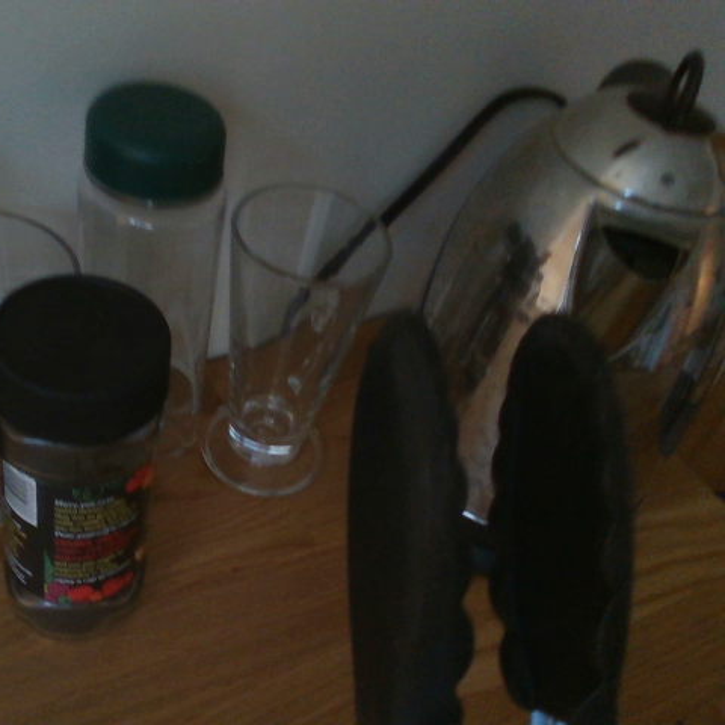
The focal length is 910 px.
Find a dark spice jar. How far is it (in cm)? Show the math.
Location: (79, 346)
Opposite edges: (2, 456), (151, 456)
Span in pixels = 151 - 2 = 149 px
Real span ≈ 5.5 cm
Distance = focal length · real span / span in pixels = 910 · 5.5 / 149 = 33.6 cm
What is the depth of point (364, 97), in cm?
47.8
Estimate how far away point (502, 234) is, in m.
0.417
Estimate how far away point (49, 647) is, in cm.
42.8
